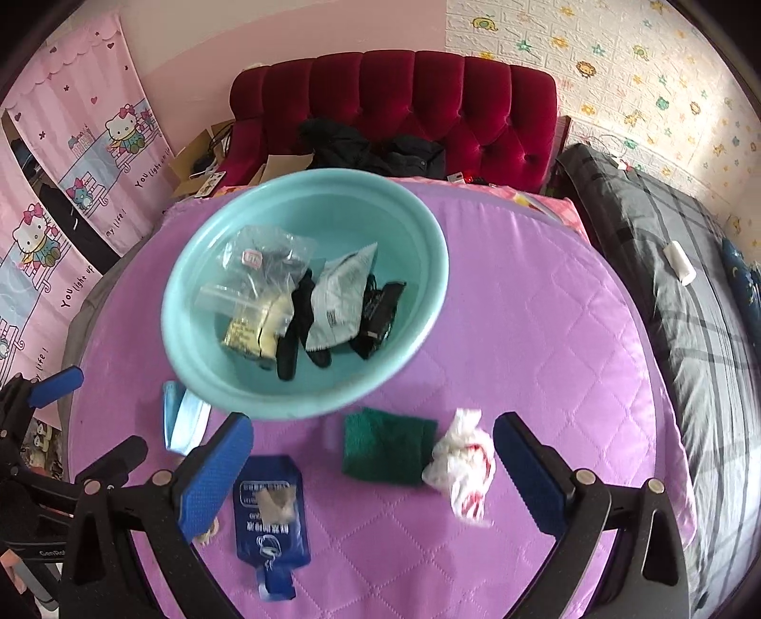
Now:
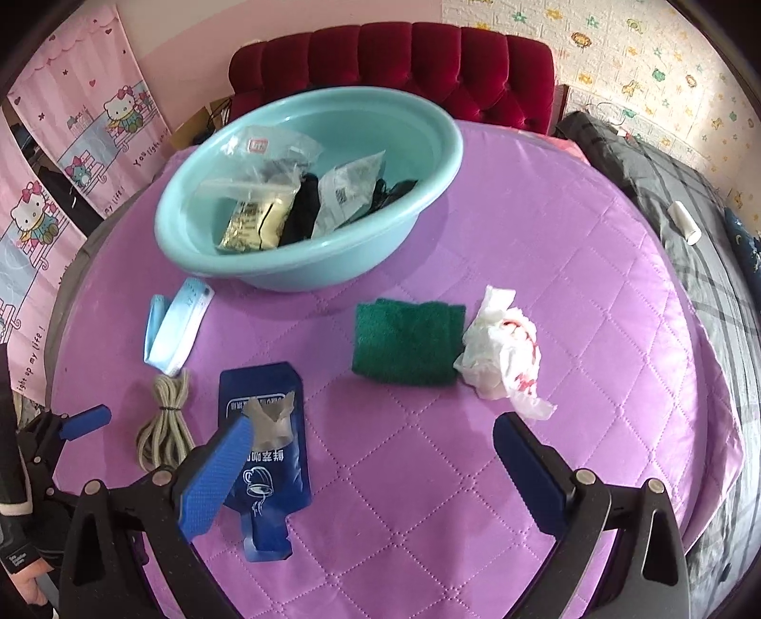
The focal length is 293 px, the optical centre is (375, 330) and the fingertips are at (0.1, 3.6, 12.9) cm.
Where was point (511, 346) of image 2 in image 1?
[464, 475]
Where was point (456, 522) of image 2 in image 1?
[419, 582]
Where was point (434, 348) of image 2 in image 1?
[408, 459]
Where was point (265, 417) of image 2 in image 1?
[273, 505]
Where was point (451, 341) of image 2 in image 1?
[422, 453]
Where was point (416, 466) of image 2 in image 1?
[390, 543]
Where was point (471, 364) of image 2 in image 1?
[434, 479]
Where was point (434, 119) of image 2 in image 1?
[424, 224]
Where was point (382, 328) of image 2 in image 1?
[366, 439]
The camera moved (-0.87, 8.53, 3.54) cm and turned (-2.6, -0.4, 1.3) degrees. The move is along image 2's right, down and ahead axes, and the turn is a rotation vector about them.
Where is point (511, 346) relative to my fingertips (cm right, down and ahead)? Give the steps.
In image 1: (464, 475)
Lens distortion: too large to triangulate
Depth by eye ≈ 15.2 cm
Right of the camera ≈ 7.6 cm
Down from the camera ≈ 0.9 cm
From the fingertips = (right, down, depth) − fingertips = (7.6, 0.9, 15.2) − (0.1, 3.6, 12.9) = (7.5, -2.7, 2.3) cm
Between the fingers? no
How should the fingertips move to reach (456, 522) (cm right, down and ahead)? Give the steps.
In image 1: (419, 582)
Lens distortion: too large to triangulate
Depth by eye ≈ 15.8 cm
Right of the camera ≈ 5.4 cm
Down from the camera ≈ 12.7 cm
From the fingertips = (right, down, depth) − fingertips = (5.4, 12.7, 15.8) − (0.1, 3.6, 12.9) = (5.3, 9.1, 2.9) cm
Between the fingers? no
